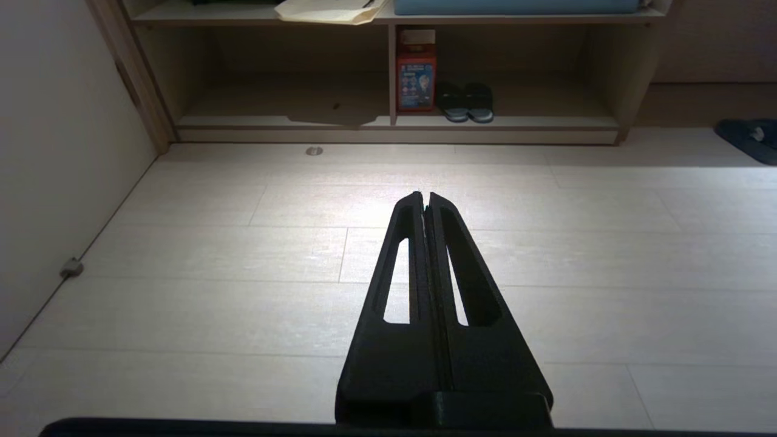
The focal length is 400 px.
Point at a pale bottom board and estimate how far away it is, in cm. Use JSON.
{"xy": [192, 135], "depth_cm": 143.8}
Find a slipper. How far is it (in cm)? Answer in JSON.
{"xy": [449, 99], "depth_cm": 145.0}
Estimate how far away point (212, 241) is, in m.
1.072
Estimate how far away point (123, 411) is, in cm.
72.3
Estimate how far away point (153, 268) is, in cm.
100.7
